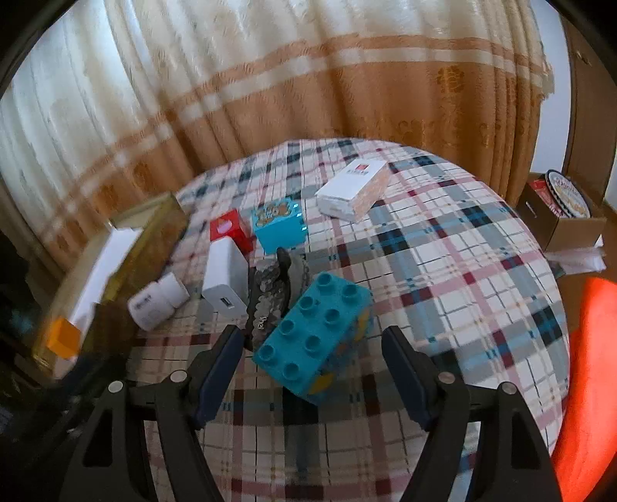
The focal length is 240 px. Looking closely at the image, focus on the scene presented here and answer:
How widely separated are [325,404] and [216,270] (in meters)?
0.113

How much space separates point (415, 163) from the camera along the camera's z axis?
23.6 centimetres

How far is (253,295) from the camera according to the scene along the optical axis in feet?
0.492

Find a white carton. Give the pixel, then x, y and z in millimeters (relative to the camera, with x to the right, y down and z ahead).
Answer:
[352,190], at (36, -67, 200)

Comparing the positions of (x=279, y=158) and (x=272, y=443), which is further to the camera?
(x=279, y=158)

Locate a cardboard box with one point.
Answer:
(567, 216)

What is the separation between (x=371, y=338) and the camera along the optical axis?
13.5 cm

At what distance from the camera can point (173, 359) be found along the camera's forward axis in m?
0.162

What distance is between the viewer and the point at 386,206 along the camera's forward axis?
0.210 m

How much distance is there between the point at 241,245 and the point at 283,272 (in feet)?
0.279

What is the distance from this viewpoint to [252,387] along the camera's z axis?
0.134 metres

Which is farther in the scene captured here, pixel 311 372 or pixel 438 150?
pixel 438 150

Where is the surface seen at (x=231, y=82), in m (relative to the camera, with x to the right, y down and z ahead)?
(-0.144, -0.333, 0.315)

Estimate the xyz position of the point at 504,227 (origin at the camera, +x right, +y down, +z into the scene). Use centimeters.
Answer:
(16.0, -3.2, 14.6)

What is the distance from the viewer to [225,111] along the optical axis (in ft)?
1.191

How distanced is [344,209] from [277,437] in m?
0.181

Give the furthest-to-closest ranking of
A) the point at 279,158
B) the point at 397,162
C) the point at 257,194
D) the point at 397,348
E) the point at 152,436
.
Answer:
the point at 279,158
the point at 257,194
the point at 397,162
the point at 152,436
the point at 397,348

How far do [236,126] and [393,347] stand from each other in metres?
0.460

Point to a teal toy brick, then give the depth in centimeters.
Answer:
(312, 340), 10.5 centimeters

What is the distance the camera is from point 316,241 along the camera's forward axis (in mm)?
206
